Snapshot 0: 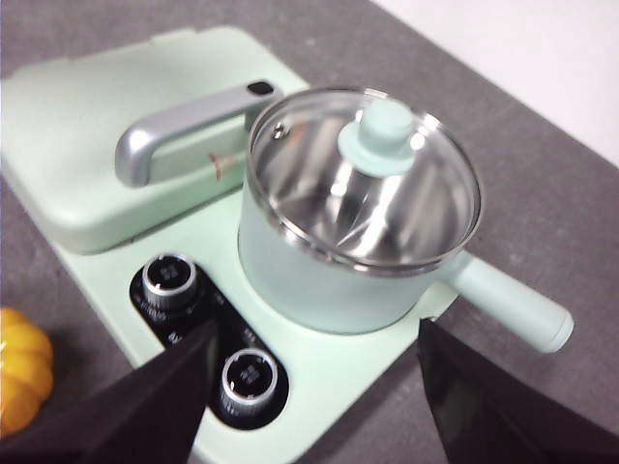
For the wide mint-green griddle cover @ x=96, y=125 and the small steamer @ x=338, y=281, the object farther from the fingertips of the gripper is the wide mint-green griddle cover.
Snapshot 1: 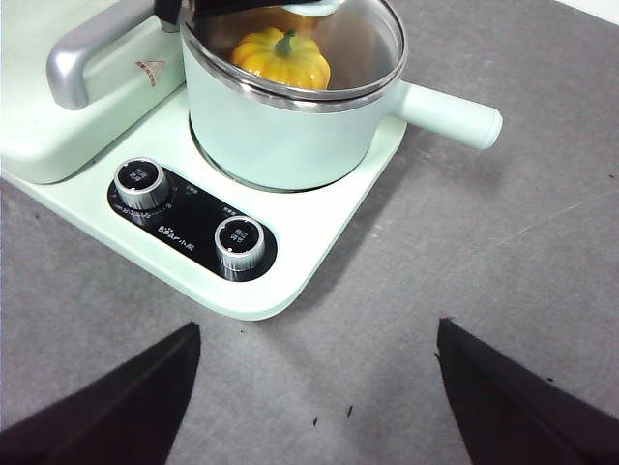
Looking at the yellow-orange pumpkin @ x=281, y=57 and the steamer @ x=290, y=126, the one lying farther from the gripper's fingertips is the yellow-orange pumpkin.
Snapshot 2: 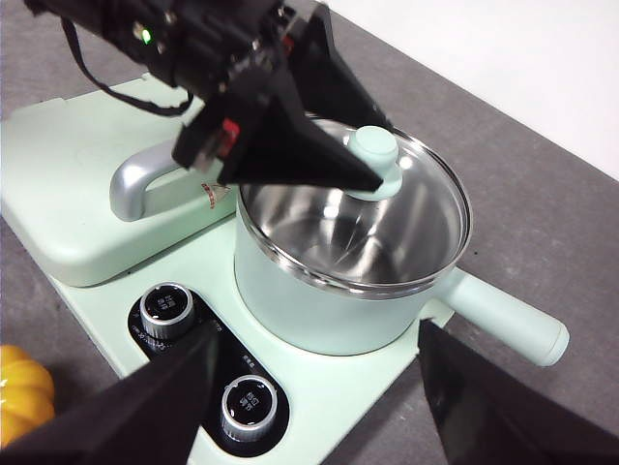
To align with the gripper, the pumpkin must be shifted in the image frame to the right.
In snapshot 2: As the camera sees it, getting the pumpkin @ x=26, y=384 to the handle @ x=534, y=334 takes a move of 31.5 cm to the right, 2.9 cm up and 1.0 cm forward.
